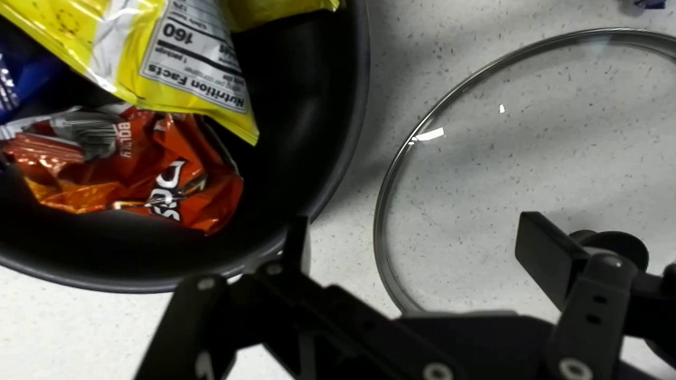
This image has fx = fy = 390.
1. The yellow packet @ <185, 62> — depth?
163 millimeters.
2. I'd like to know the distance between the spot at pixel <130, 241> and the yellow packet @ <185, 62>.
165 millimeters.
3. Tell me the distance from the viewpoint to the spot at pixel <613, 343>.
74 millimeters.
